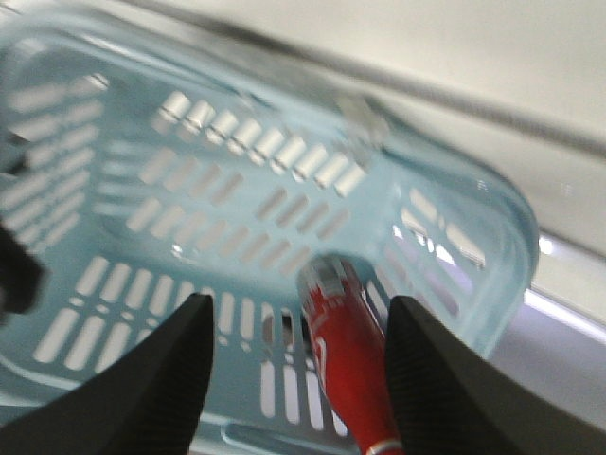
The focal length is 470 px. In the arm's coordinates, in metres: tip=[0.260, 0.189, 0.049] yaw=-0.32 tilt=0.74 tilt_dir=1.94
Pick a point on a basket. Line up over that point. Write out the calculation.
Basket: at (167, 175)
Going straight down, the gripper lands at: (412, 320)
Gap right in the picture: about -0.187 m
Gap up in the picture: about 0.094 m
Picture right, in the arm's axes = (cos(yaw), sin(yaw)) = (cos(-0.32), sin(-0.32)) = (0.949, -0.315)
Picture up, in the arm's axes = (-sin(yaw), cos(yaw)) = (0.315, 0.949)
Move = gap right * picture right + gap up * picture up = -0.187 * (0.949, -0.315) + 0.094 * (0.315, 0.949) = (-0.148, 0.148) m
Target = tip + move = (0.260, 0.189) + (-0.148, 0.148) = (0.112, 0.337) m
Length of the move = sqrt((-0.148)^2 + 0.148^2) = 0.209 m
Already lined up (within 0.02 m)? 0.209 >= 0.02, so no
